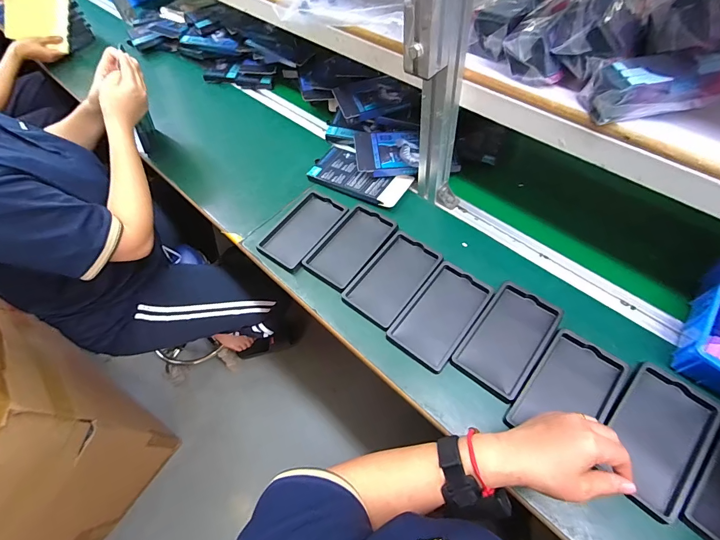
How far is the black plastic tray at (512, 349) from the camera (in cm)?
51.4
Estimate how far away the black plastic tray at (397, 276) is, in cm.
58.1
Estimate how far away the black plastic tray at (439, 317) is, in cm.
54.2
